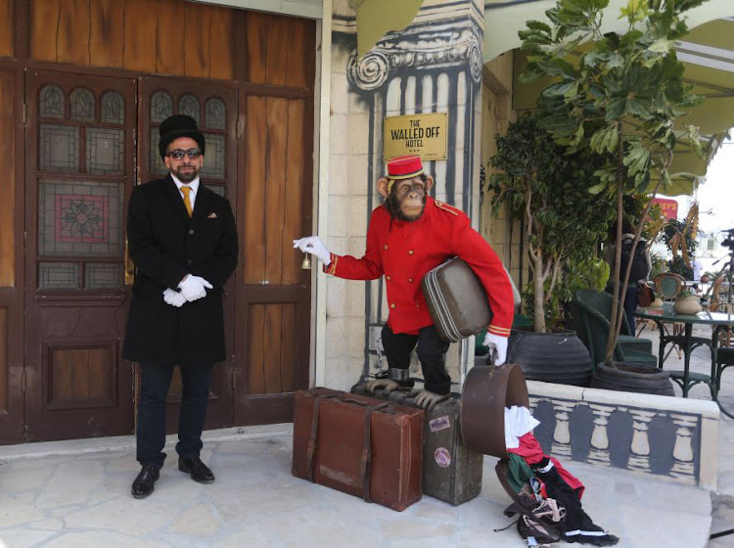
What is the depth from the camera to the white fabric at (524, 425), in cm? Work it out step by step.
Edge pixels: (516, 405), (516, 448)
True span across the view ≈ 20.2 cm
Apparent span = 448 - 405 = 43 px
Focal length ≈ 630 px
Depth = focal length · true span / apparent span = 630 · 20.2 / 43 = 296.0 cm
